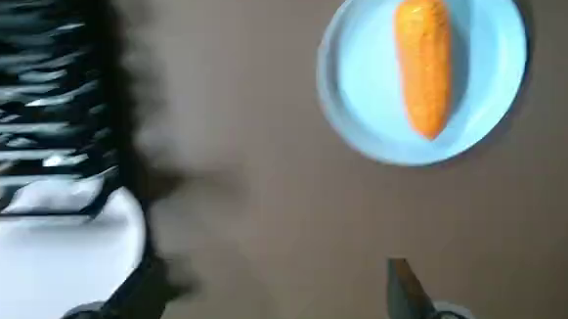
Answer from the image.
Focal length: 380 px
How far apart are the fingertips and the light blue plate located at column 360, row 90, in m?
0.238 m, roughly.

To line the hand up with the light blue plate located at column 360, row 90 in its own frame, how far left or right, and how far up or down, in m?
Move 0.066 m right and 0.067 m up.

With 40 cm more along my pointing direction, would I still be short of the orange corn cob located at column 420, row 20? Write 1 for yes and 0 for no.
0

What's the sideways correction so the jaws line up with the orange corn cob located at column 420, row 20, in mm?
Maybe 105 mm right.

